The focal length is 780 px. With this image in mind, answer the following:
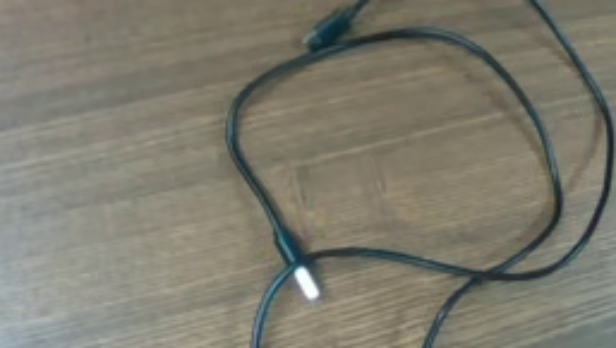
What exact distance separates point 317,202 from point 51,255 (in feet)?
0.347

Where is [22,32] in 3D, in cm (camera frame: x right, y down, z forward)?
(-11.6, -6.0, 36.0)

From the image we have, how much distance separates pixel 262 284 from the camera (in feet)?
1.103

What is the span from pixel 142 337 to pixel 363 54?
0.158m

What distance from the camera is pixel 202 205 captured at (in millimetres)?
344

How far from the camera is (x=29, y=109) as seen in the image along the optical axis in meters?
0.350

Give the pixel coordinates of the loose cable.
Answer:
[305,282]

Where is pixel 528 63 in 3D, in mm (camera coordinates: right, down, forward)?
(112, -56, 382)

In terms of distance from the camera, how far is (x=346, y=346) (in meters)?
0.331

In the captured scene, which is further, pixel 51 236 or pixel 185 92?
pixel 185 92

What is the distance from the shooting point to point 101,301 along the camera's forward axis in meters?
0.329

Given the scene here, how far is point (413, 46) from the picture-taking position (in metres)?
0.378

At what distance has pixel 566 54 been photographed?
0.386m

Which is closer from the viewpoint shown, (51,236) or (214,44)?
(51,236)

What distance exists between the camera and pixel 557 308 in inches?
13.55

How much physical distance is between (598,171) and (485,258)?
76 mm

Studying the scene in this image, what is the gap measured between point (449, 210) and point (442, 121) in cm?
4.4
